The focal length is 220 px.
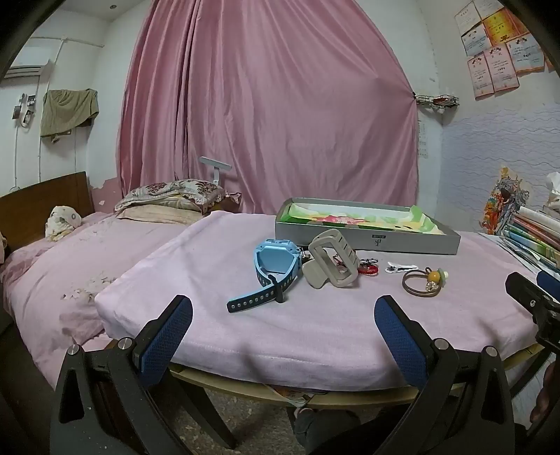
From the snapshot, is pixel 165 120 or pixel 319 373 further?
pixel 165 120

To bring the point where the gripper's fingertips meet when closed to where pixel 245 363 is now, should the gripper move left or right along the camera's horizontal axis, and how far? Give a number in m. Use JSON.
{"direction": "left", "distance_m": 0.027}

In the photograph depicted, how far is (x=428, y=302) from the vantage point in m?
0.193

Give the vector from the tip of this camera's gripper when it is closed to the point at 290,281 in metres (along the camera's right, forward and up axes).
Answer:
(0.010, 0.095, -0.013)

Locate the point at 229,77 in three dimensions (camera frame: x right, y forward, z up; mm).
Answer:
(-366, 1170, 1105)

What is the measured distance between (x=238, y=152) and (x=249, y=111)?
0.297 meters

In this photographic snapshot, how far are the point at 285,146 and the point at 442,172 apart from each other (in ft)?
3.745

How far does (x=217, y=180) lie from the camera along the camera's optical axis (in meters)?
1.394

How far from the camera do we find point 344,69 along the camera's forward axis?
40.96 inches

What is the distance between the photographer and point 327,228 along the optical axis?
0.318 m

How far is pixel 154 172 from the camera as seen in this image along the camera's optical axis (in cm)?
147.5

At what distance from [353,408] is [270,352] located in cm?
9.2

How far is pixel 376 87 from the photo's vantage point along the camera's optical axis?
1.045 metres

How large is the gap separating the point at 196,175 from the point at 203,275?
1.389 meters

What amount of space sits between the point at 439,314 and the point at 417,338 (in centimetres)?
16.1

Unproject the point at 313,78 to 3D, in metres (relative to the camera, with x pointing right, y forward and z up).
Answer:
(0.210, 1.112, 1.024)

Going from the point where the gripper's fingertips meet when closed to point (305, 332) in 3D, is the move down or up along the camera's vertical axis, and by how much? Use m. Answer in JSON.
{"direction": "down", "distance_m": 0.046}

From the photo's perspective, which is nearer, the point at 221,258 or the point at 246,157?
the point at 221,258

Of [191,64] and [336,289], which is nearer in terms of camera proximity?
[336,289]

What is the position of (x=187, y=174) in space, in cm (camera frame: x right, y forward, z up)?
(-68.7, 142.7, 45.3)

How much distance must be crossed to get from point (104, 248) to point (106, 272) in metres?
0.245

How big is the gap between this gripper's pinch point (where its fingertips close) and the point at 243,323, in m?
0.070

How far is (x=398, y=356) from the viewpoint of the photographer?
7.3cm

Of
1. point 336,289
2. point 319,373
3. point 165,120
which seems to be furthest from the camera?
point 165,120

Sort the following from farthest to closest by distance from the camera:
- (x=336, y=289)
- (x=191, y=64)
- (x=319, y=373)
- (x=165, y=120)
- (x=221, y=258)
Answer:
(x=165, y=120), (x=191, y=64), (x=221, y=258), (x=336, y=289), (x=319, y=373)

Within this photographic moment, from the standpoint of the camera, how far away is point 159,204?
1106 millimetres

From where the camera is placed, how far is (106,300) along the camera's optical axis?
0.582 feet
